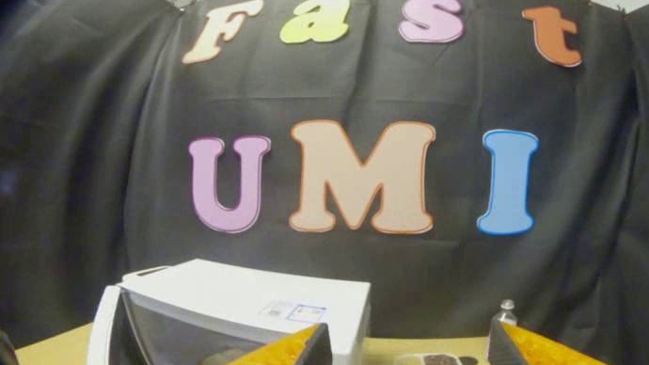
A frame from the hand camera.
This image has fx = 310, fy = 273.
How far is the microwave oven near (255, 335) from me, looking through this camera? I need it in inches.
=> 14.1
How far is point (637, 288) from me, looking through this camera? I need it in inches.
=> 16.8
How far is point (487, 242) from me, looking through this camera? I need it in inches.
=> 27.1
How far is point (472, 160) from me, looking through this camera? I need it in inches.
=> 28.0
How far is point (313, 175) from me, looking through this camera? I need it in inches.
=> 31.1
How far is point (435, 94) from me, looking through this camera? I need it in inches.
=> 29.6
